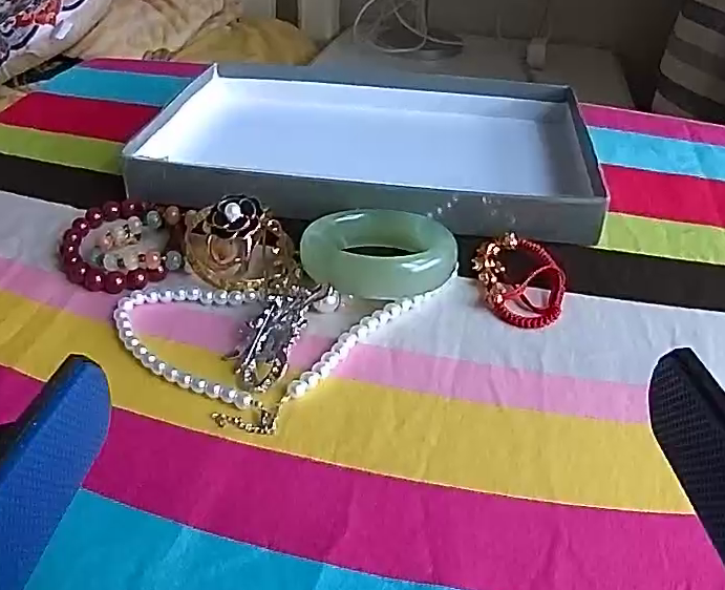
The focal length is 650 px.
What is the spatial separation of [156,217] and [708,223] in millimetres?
344

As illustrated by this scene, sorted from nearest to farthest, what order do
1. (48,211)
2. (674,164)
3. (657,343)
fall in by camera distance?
(657,343) → (48,211) → (674,164)

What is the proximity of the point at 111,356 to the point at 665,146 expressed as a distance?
42.4cm

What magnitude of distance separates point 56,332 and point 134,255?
0.064 meters

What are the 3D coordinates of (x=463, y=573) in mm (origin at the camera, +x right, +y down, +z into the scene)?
(34, 99, 212)

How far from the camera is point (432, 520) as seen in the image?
229 millimetres

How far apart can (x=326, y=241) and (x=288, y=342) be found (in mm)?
58

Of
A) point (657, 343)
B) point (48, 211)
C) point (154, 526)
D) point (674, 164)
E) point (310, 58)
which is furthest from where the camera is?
point (310, 58)

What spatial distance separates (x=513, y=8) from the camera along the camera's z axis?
3.570ft

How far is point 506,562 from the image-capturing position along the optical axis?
0.703 ft

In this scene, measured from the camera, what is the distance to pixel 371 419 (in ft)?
0.876

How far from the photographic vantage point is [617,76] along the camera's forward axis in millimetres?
990

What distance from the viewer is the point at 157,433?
256 mm

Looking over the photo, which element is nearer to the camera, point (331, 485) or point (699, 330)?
point (331, 485)

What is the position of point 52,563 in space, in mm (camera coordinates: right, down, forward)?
(-112, 103, 205)

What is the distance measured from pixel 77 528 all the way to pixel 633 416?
23.1 centimetres

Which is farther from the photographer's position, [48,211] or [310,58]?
[310,58]

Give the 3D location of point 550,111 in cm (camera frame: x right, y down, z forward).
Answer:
(14.7, -14.0, 47.5)

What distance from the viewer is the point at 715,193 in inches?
16.03

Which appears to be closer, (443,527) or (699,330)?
(443,527)

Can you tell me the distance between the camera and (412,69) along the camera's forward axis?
0.964 meters

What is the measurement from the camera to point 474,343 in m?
0.302

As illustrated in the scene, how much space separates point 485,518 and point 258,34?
3.347 feet
